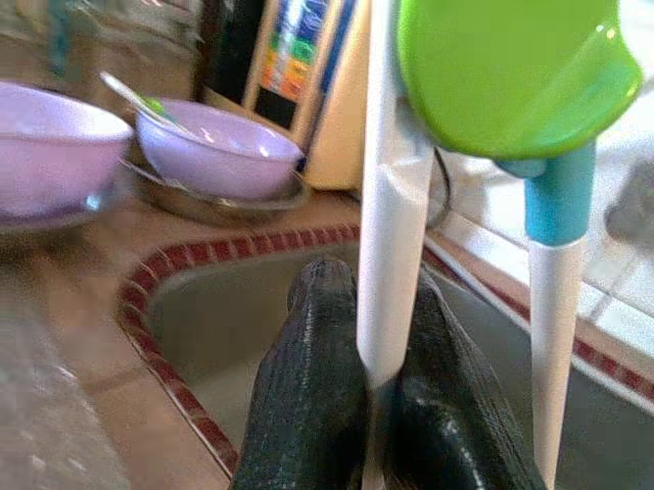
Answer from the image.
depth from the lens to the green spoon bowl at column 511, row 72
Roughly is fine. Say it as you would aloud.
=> Five centimetres
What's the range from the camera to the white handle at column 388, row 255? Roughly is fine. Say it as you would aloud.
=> Six centimetres
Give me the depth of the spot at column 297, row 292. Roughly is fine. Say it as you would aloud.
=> Eight centimetres
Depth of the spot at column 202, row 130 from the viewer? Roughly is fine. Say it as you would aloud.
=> Thirty-nine centimetres
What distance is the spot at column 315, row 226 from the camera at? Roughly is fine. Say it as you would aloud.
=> Forty centimetres
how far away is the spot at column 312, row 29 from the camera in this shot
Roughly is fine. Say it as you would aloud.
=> Forty centimetres
